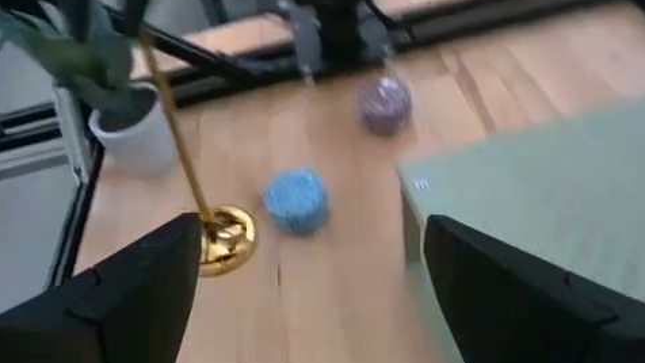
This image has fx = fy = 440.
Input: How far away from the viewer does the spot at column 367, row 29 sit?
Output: 23.3 inches or so.
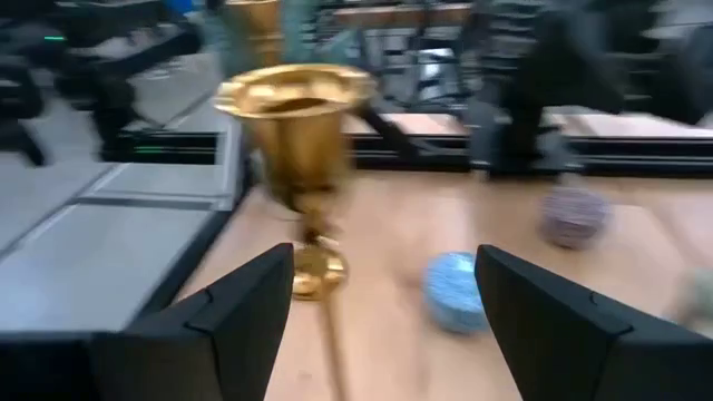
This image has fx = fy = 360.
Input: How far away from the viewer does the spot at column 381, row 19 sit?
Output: 60.0 inches or so.
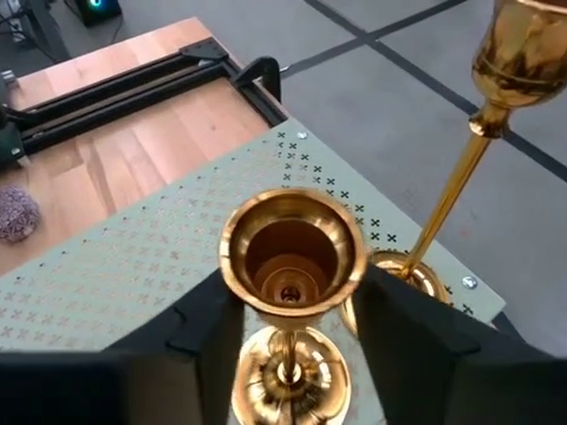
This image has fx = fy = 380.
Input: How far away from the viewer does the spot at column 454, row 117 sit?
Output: 68.9 inches or so.
